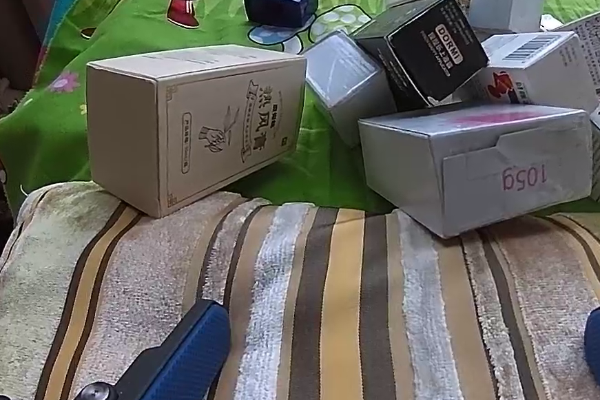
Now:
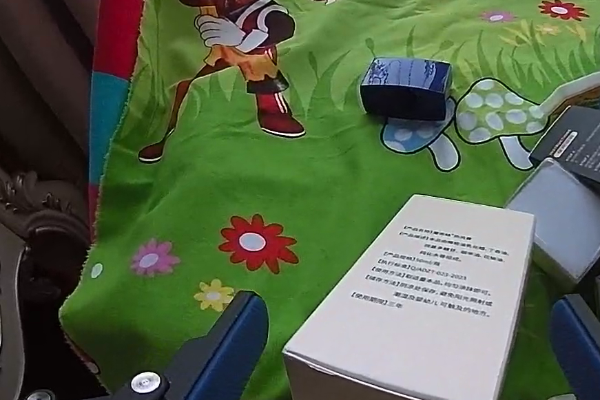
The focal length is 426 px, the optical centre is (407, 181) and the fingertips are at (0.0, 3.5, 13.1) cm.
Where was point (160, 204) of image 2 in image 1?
[81, 54]
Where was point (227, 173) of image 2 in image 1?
[130, 38]
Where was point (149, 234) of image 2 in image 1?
[67, 69]
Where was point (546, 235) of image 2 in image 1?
[316, 77]
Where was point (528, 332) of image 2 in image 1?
[304, 170]
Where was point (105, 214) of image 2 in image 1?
[46, 67]
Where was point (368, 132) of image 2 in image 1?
[241, 29]
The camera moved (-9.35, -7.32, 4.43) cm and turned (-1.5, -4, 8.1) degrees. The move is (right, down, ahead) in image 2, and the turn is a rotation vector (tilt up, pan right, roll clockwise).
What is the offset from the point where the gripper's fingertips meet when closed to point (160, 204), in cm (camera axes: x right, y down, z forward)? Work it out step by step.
Match in image 1: (81, 54)
Lens distortion: too large to triangulate
Estimated depth: about 18.5 cm
Right of the camera: about -12.2 cm
Down from the camera: about 1.1 cm
Offset = (right, down, depth) - fingertips = (-12.2, 1.1, 18.5) - (0.0, 3.5, 13.1) = (-12.2, -2.4, 5.4) cm
Would the fingertips close on that exact spot? no
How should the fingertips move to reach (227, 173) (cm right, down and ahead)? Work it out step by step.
Match in image 1: (130, 38)
Lens distortion: too large to triangulate
Estimated depth: about 20.0 cm
Right of the camera: about -9.0 cm
Down from the camera: about -0.4 cm
Offset = (right, down, depth) - fingertips = (-9.0, -0.4, 20.0) - (0.0, 3.5, 13.1) = (-9.0, -3.9, 6.9) cm
Would the fingertips close on that exact spot? no
